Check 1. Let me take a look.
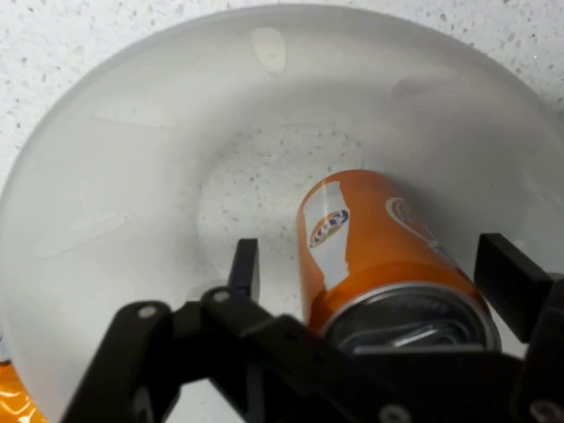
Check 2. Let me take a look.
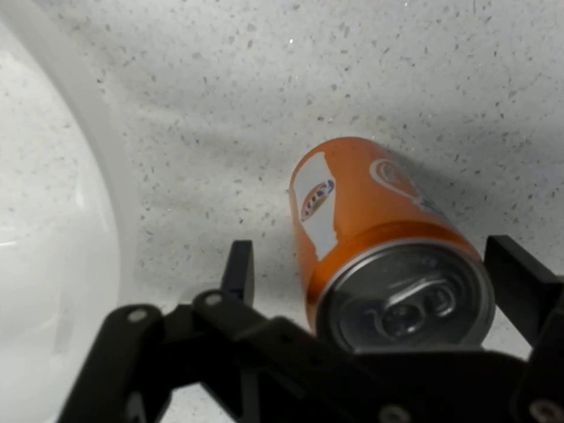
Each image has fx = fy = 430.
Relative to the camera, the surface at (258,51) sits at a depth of 190 millimetres.
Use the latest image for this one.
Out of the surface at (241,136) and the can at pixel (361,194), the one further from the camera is the surface at (241,136).
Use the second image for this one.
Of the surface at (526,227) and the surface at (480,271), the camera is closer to the surface at (480,271).
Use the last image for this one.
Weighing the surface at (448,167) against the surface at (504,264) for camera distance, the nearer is the surface at (504,264).
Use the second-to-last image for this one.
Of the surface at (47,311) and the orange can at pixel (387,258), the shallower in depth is the orange can at pixel (387,258).
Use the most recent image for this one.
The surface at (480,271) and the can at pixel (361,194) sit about 46 millimetres from each other.
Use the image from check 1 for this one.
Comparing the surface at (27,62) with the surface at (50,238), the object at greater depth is the surface at (27,62).
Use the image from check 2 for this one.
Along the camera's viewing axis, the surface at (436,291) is 129 millimetres out.
